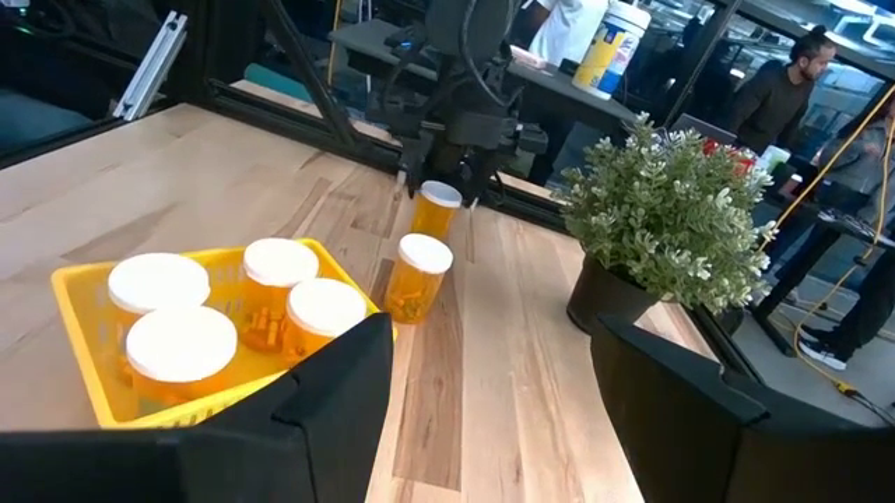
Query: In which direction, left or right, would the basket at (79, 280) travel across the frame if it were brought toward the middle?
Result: right
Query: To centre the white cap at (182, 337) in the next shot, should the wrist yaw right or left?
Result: left
